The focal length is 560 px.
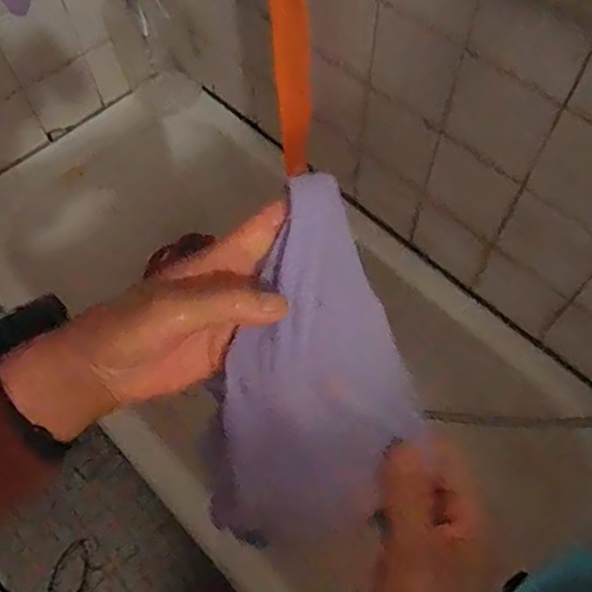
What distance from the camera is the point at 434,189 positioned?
37.37 inches

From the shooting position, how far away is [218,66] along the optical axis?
1.186 m

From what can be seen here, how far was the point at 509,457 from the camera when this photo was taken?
102.5cm

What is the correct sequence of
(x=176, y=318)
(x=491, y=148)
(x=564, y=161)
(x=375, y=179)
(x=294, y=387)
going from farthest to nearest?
1. (x=375, y=179)
2. (x=491, y=148)
3. (x=564, y=161)
4. (x=294, y=387)
5. (x=176, y=318)

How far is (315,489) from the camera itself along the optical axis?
12.23 inches

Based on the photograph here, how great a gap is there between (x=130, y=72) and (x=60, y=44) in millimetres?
145

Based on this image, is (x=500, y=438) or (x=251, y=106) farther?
(x=251, y=106)

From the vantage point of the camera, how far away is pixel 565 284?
0.838 m

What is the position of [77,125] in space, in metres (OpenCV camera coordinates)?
(-0.460, -0.358, 1.187)

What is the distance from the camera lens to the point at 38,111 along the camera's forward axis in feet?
3.714

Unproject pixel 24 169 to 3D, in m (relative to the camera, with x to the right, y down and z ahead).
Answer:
(-0.574, -0.267, 1.192)

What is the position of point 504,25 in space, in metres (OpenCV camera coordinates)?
(0.250, -0.323, 0.675)

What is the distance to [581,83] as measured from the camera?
63.5 centimetres

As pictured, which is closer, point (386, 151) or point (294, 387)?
point (294, 387)

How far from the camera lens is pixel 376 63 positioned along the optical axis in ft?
2.825

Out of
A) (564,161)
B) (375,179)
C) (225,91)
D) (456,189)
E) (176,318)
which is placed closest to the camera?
(176,318)

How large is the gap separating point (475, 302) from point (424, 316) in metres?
0.113

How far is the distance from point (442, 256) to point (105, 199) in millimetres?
772

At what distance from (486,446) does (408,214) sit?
0.455 meters

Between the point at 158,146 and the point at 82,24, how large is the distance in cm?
30.1

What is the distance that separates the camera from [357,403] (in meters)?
0.304

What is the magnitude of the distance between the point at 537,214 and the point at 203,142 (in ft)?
2.576
